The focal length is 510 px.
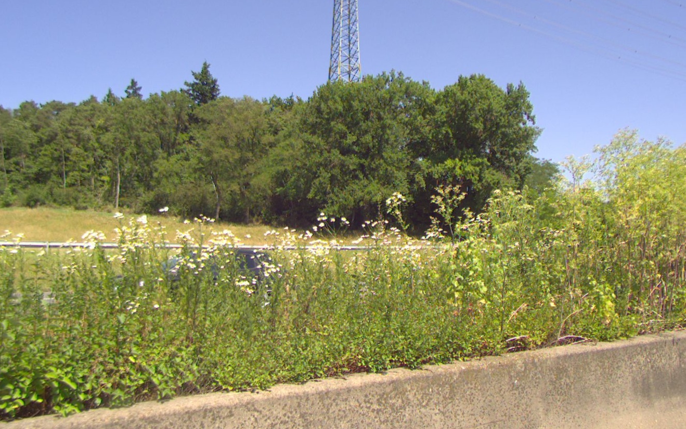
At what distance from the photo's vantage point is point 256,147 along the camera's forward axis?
222 feet

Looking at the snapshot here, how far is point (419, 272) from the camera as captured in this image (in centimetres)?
436

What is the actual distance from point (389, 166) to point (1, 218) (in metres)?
51.9

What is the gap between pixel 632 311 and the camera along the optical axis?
4.49 meters

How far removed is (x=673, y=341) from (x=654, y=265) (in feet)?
2.42

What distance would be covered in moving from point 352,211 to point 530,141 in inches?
1220

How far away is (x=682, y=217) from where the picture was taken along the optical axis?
497cm

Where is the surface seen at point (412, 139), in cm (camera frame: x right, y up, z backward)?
(876, 929, -6729)

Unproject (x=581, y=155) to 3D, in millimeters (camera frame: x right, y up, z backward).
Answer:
(2442, 583, -5525)

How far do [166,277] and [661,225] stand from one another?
159 inches

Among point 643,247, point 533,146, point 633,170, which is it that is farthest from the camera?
point 533,146

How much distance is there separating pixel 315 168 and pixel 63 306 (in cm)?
5701

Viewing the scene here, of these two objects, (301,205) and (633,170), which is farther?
(301,205)

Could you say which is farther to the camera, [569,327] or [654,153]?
[654,153]

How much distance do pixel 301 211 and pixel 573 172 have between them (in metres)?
64.4

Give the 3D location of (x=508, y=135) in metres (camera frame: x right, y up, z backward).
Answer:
(20.27, 9.34, -65.61)

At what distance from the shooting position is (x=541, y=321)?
12.7ft

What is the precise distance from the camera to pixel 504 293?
3676 mm

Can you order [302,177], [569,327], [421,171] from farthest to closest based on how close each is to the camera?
[302,177]
[421,171]
[569,327]

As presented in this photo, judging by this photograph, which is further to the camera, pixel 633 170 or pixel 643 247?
pixel 643 247

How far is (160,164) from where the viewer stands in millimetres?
72897

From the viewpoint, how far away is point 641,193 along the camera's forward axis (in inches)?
172

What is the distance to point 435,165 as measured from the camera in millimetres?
55820
